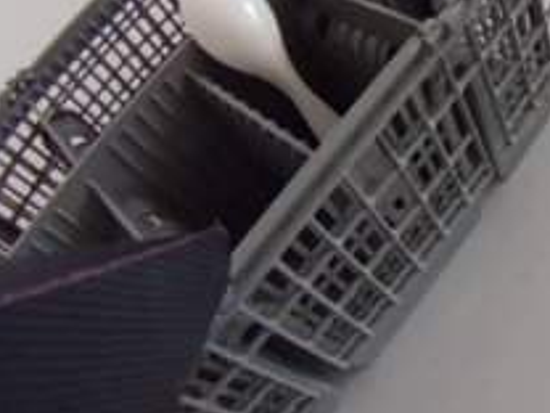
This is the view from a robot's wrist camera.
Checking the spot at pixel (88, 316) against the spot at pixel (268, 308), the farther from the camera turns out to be the spot at pixel (268, 308).
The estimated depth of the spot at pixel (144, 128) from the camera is 8.2 inches.
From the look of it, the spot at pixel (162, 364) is 3.5 inches from the camera.
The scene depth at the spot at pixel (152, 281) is 3.3 inches.
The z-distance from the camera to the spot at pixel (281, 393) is 7.9 inches.
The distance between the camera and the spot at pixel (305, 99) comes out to 8.3 inches.
